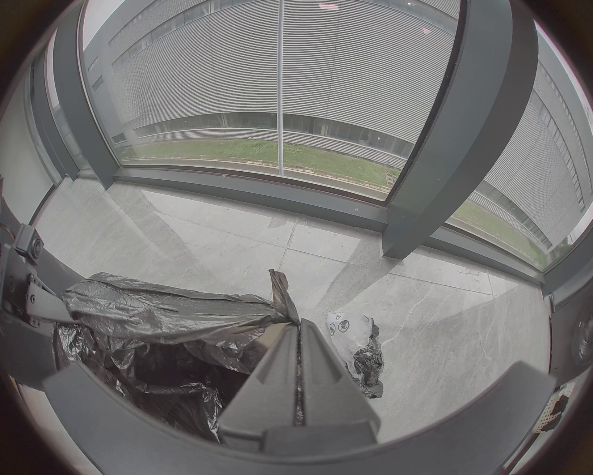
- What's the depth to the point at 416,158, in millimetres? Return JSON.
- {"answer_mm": 303}
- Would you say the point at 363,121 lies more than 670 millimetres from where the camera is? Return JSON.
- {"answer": false}
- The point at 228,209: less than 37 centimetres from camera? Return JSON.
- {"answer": false}
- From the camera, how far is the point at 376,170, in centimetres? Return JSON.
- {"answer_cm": 39.4}
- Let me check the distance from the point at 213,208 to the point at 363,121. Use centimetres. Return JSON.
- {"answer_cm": 49.6}
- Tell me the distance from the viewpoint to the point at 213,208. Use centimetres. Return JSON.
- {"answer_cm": 48.9}
